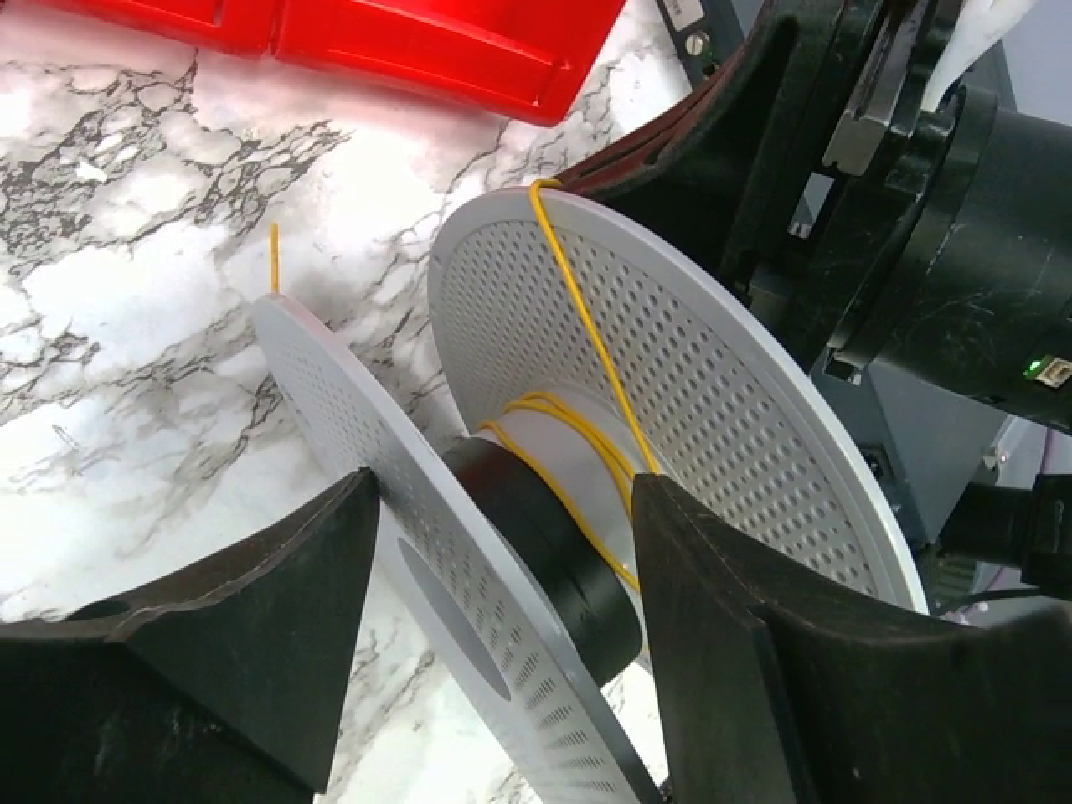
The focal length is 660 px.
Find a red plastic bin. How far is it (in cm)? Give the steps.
Position in the image: (520, 57)
Edge pixels: (292, 61), (592, 61)
Span in pixels = 592 − 292 = 300 px
Actual span ≈ 11.5 cm
Depth = focal length × actual span / span in pixels = 660 × 11.5 / 300 = 25.3 cm
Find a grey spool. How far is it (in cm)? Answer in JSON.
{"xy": [478, 603], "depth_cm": 12.7}
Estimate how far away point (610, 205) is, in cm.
15.4
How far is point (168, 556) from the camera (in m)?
0.233
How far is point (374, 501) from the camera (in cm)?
14.3
